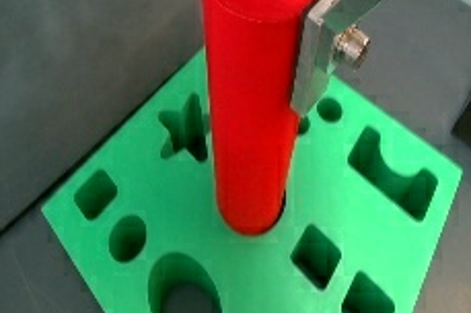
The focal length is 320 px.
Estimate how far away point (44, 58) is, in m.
0.28
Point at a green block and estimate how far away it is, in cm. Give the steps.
Location: (336, 285)
Endpoints: (80, 168), (419, 290)
Size in the image = sqrt((419 - 80)^2 + (290 - 168)^2) = 360 px
True size: about 25.1 cm
Distance from the camera = focal length * true size / size in the image = 320 * 25.1 / 360 = 22.3 cm
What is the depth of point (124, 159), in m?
0.26
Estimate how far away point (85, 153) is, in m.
0.31
